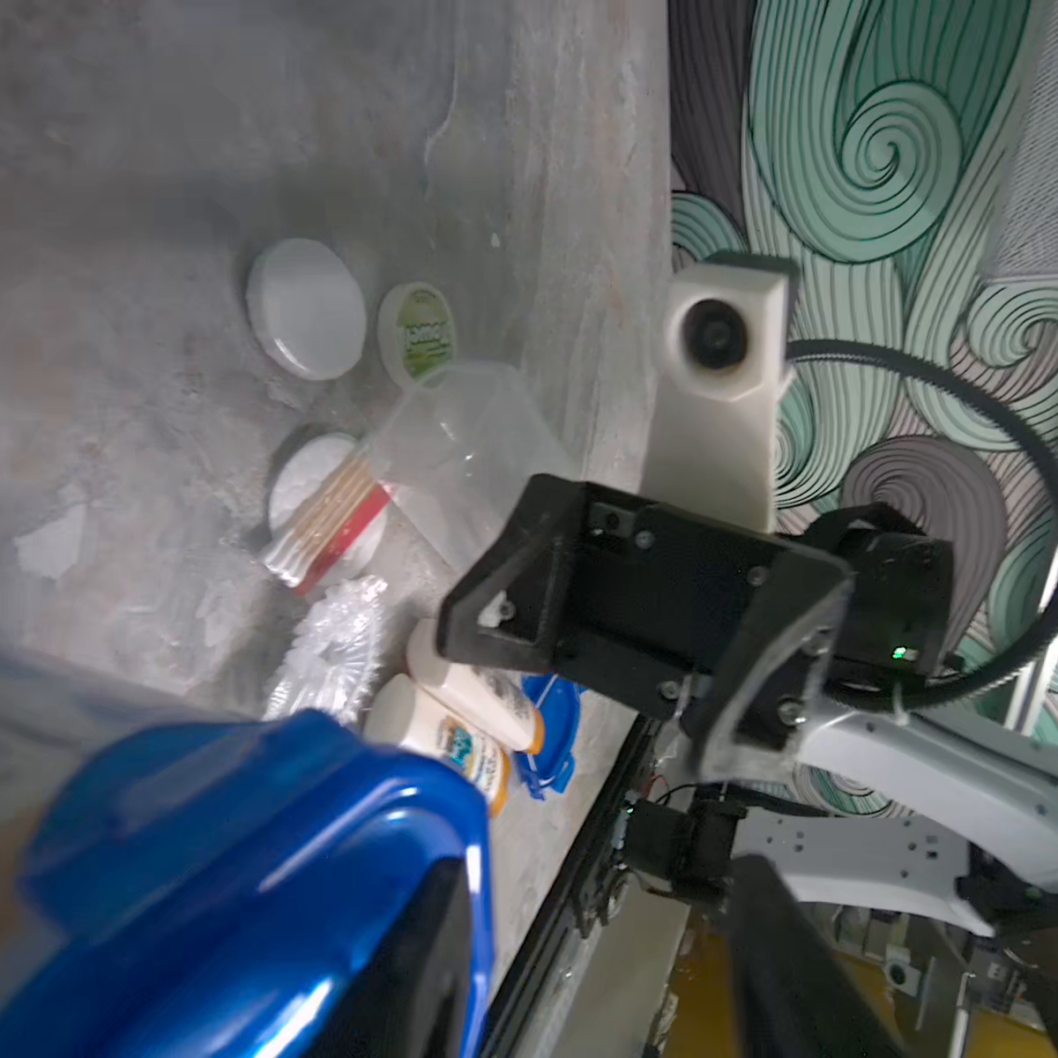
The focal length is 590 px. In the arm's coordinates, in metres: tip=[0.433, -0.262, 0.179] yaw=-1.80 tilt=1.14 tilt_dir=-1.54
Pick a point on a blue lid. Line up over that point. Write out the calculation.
Blue lid: pixel (545, 773)
Spot straight below the gripper: (455, 823)
Error right in the image ≈ 0.272 m
Error up in the image ≈ -0.194 m, ignoring height (the point only appears above the landing spot because of the viewpoint)
Image right, in the arm's axes = (cos(yaw), sin(yaw)) = (cos(-1.80), sin(-1.80)) = (-0.227, -0.974)
Image up, in the arm's axes = (-sin(yaw), cos(yaw)) = (0.974, -0.227)
Move = error right · image right + error up · image up = 0.272 · (-0.227, -0.974) + (-0.194) · (0.974, -0.227) = (-0.251, -0.221) m
Goal = tip + move = (0.433, -0.262) + (-0.251, -0.221) = (0.182, -0.483) m
Length of the move = √((-0.251)² + (-0.221)²) = 0.334 m
Lined up already (within 0.02 m)? 0.334 ≥ 0.02, so no
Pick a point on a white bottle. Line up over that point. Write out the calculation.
White bottle: pixel (409, 721)
Spot straight below the gripper: (455, 823)
Error right in the image ≈ 0.117 m, ignoring height (the point only appears left of the landing spot because of the viewpoint)
Error up in the image ≈ -0.070 m, ignoring height (the point only appears above the landing spot because of the viewpoint)
Image right, in the arm's axes = (cos(yaw), sin(yaw)) = (cos(-1.80), sin(-1.80)) = (-0.227, -0.974)
Image up, in the arm's axes = (-sin(yaw), cos(yaw)) = (0.974, -0.227)
Move = error right · image right + error up · image up = 0.117 · (-0.227, -0.974) + (-0.070) · (0.974, -0.227) = (-0.095, -0.098) m
Goal = tip + move = (0.433, -0.262) + (-0.095, -0.098) = (0.338, -0.360) m
Length of the move = √((-0.095)² + (-0.098)²) = 0.136 m
Lined up already (within 0.02 m)? 0.136 ≥ 0.02, so no
